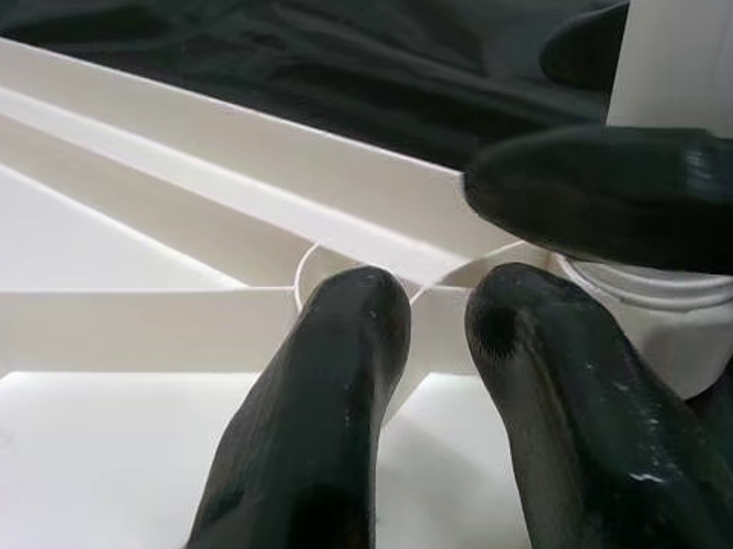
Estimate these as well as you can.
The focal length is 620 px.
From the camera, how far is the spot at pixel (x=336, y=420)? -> It's about 6.3 centimetres away.
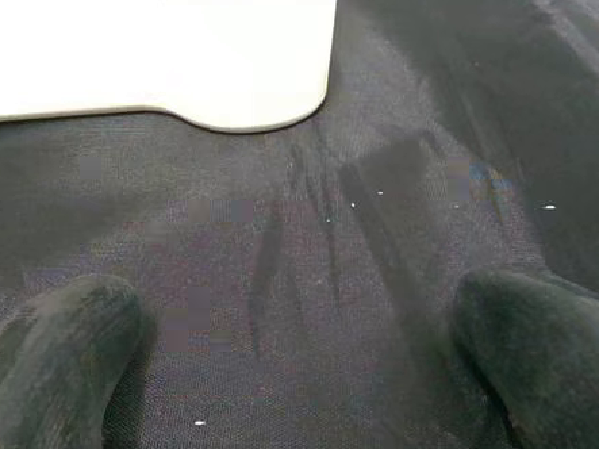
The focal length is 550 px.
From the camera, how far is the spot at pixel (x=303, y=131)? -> It's about 16.5 centimetres away.
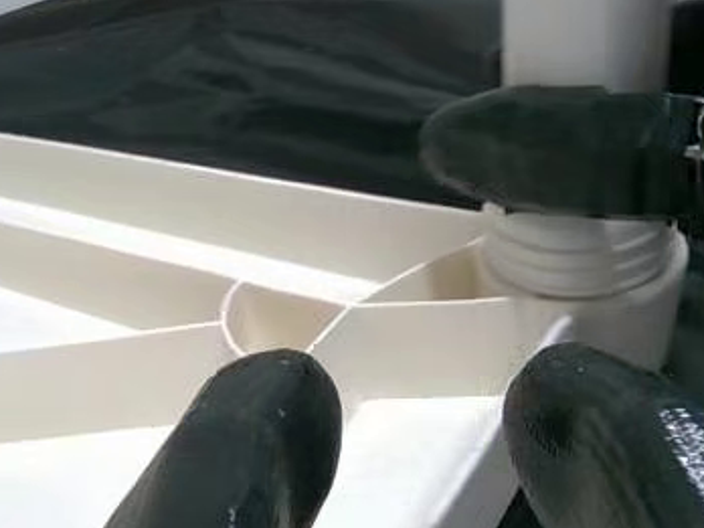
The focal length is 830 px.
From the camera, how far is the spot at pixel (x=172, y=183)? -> It's about 27.6 centimetres away.
